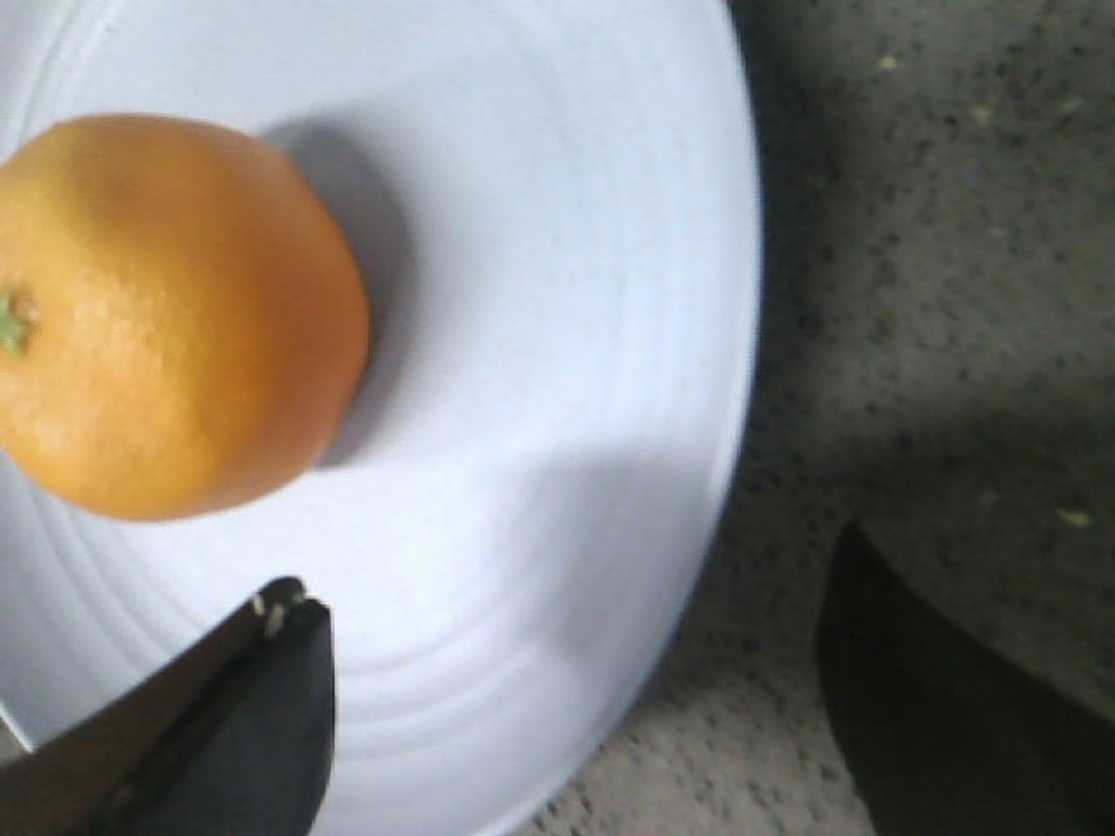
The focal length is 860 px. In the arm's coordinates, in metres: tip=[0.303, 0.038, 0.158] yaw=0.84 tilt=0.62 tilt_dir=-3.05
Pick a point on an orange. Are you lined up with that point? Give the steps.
Orange: at (183, 303)
Going straight down, the gripper lands at: (630, 607)
Gap right in the picture ~ -0.060 m
Gap up in the picture ~ 0.049 m
Picture right, in the arm's axes = (cos(yaw), sin(yaw)) = (cos(0.84), sin(0.84)) = (0.667, 0.745)
Picture up, in the arm's axes = (-sin(yaw), cos(yaw)) = (-0.745, 0.667)
Move = gap right * picture right + gap up * picture up = -0.060 * (0.667, 0.745) + 0.049 * (-0.745, 0.667) = (-0.077, -0.012) m
Target = tip + move = (0.303, 0.038) + (-0.077, -0.012) = (0.226, 0.026) m
Length of the move = sqrt((-0.077)**2 + (-0.012)**2) = 0.078 m
Lined up (within 0.02 m)? 0.078 >= 0.02, so no
